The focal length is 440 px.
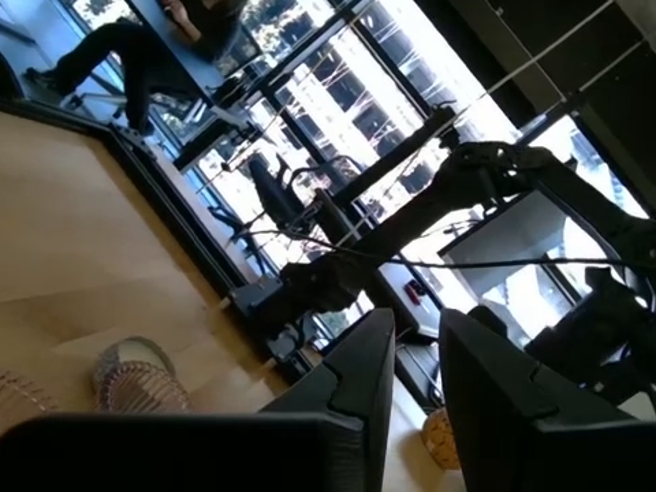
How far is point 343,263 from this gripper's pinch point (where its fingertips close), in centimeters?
50.8

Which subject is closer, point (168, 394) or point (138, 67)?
point (168, 394)

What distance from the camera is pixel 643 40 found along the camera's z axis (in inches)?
111.10

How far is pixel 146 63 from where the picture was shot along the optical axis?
248.5cm

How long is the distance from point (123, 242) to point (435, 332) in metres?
0.801

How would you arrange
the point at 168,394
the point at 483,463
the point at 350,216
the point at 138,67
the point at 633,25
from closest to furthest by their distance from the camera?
the point at 483,463
the point at 168,394
the point at 350,216
the point at 138,67
the point at 633,25

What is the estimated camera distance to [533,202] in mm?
992

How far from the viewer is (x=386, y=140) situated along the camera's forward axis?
332.8 centimetres

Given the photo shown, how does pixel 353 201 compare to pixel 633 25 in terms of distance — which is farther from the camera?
pixel 633 25

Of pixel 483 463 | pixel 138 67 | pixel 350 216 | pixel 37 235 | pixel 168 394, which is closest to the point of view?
pixel 483 463

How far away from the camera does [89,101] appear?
2847 millimetres

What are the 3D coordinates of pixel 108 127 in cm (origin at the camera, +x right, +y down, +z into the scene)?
(-32.2, -17.5, 68.8)

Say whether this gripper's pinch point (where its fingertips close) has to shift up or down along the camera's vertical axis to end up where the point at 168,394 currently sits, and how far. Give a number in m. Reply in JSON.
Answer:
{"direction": "down", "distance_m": 0.080}

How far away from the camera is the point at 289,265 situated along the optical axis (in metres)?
0.645

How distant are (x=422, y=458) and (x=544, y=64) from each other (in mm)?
3271

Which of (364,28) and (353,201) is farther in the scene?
(364,28)

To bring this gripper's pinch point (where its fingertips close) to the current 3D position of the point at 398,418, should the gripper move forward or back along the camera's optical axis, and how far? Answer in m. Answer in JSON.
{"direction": "forward", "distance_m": 0.336}

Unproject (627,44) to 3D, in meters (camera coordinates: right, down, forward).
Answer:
(2.063, -1.391, 2.836)

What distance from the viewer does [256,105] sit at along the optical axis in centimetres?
351.1

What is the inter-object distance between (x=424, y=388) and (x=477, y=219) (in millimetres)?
388

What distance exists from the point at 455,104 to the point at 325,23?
1.132m

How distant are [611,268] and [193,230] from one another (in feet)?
1.917

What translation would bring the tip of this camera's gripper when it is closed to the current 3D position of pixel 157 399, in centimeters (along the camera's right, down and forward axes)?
(-13.3, 8.2, 19.7)

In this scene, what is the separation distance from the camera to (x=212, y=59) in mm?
2628

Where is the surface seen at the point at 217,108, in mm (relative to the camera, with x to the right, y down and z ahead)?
(-491, -621, 2063)

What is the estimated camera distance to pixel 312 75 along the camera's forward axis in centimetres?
341.0

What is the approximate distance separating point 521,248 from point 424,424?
89.0 cm
